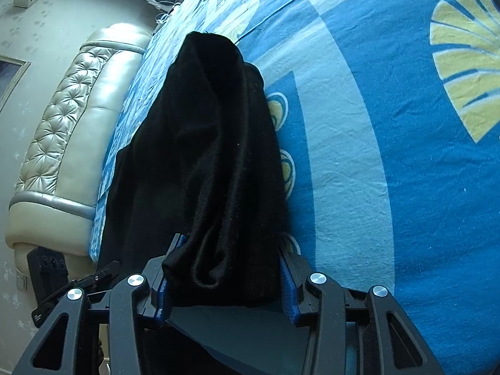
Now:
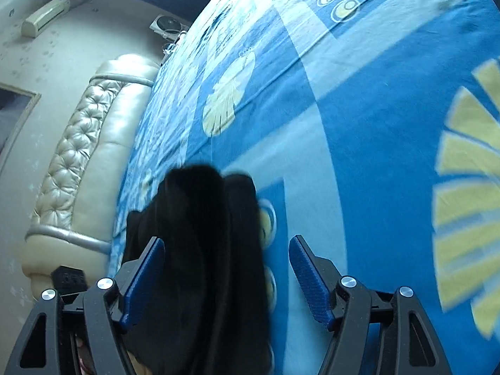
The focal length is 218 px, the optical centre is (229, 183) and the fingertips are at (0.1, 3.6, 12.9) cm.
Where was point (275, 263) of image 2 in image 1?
[290, 141]
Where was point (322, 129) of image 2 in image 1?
[327, 31]
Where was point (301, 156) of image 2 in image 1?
[309, 52]
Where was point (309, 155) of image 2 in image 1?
[316, 49]
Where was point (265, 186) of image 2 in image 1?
[274, 82]
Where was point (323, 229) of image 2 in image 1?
[340, 97]
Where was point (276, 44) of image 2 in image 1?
out of view
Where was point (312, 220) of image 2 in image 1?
[327, 93]
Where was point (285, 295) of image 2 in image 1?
[305, 171]
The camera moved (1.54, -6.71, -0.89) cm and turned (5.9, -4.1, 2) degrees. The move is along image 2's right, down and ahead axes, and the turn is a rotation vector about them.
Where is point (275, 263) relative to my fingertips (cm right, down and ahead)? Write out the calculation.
Same point in image 1: (290, 141)
Lens distortion: small
Corrected for the turn = (290, 141) rotated by (-5.9, 4.1, -2) degrees = (305, 161)
Parallax in y = 161 - 263 = -102 px
Pixels from centre = 161 - 183 = -22 px
Depth = (focal length * move down - pixels from centre * move ahead) / parallax = (218 * (-6.71) - (-22) * (-0.89)) / (-102) = (-1462.78 - 19.58) / (-102) = -1482.36 / (-102) = 14.5 cm
Right of the camera: about 3.3 cm
Down from the camera: about 5.7 cm
From the fingertips = (right, down, depth) - fingertips = (3.3, 5.7, 14.5) - (0.1, 3.6, 12.9) = (3.2, 2.1, 1.6) cm
Is that point where the fingertips would close? no
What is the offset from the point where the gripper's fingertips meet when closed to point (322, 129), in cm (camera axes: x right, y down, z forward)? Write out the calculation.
Same point in image 1: (327, 31)
Lens distortion: too large to triangulate
Depth: about 13.3 cm
Right of the camera: about 6.3 cm
Down from the camera: about -3.6 cm
From the fingertips = (right, down, depth) - fingertips = (6.3, -3.6, 13.3) - (0.1, 3.6, 12.9) = (6.2, -7.2, 0.4) cm
Is that point where the fingertips would close? no
